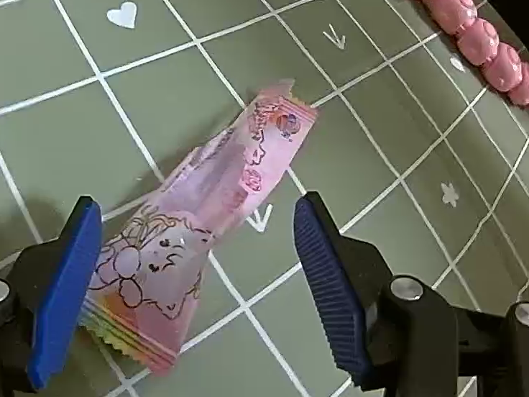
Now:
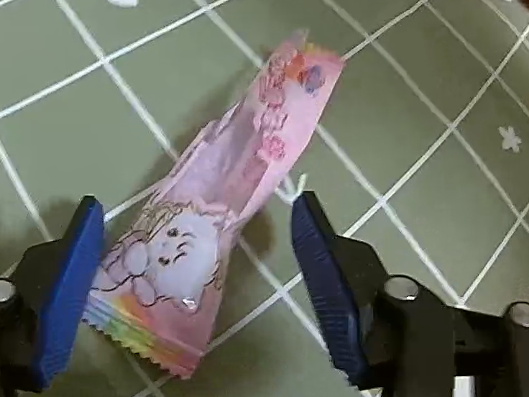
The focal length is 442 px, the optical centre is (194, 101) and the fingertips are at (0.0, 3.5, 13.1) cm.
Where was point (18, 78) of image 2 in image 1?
[15, 80]
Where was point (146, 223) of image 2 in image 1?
[138, 231]
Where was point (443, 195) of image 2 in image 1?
[387, 237]
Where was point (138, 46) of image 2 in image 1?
[132, 68]
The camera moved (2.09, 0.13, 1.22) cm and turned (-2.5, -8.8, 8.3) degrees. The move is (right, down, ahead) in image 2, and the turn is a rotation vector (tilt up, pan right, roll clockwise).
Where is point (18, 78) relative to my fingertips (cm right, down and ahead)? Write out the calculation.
In image 1: (15, 80)
Lens distortion: significant, but it mostly cancels in the depth
With the camera's turn undone = (15, 80) rotated by (2.5, 8.8, -8.3) degrees = (87, 82)
Disparity in x = 87 - 18 = 69 px
Pixels from centre = 87 - 194 = -107 px
Depth = (focal length · move right - pixels from centre · move ahead) / disparity = (442 · 2.09 - (-107) · 1.22) / 69 = (923.78 - (-130.54)) / 69 = 1054.32 / 69 = 15.3 cm
Right of the camera ≈ -6.5 cm
Down from the camera ≈ -0.8 cm
Offset = (right, down, depth) - fingertips = (-6.5, -0.8, 15.3) - (0.0, 3.5, 13.1) = (-6.5, -4.3, 2.2) cm
Between the fingers? no
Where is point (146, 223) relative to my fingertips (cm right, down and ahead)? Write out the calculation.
In image 1: (138, 231)
Lens distortion: small
With the camera's turn undone = (138, 231) rotated by (2.5, 8.8, -8.3) degrees = (224, 212)
Disparity in x = 224 - 146 = 78 px
Pixels from centre = 224 - 194 = 30 px
Depth = (focal length · move right - pixels from centre · move ahead) / disparity = (442 · 2.09 - 30 · 1.22) / 78 = (923.78 - 36.6) / 78 = 887.18 / 78 = 11.4 cm
Right of the camera = (x - centre x) · depth / focal length = (146 - 194) · 11.4 / 442 = -1.2 cm
Down from the camera = (y - centre y) · depth / focal length = (223 - 101) · 11.4 / 442 = 3.1 cm
Offset = (right, down, depth) - fingertips = (-1.2, 3.1, 11.4) - (0.0, 3.5, 13.1) = (-1.2, -0.4, -1.7) cm
Between the fingers? yes
